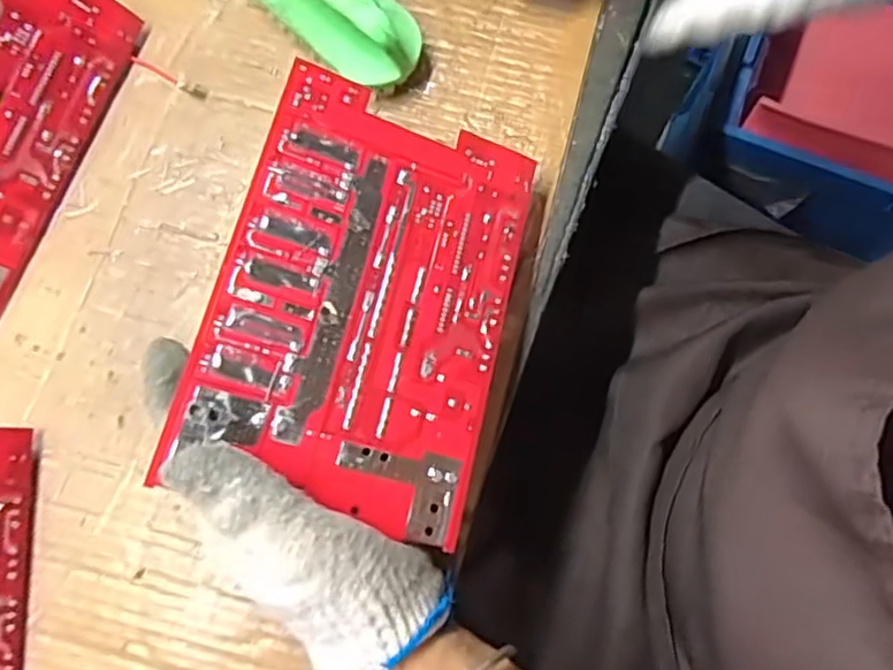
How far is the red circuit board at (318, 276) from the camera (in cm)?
31.8
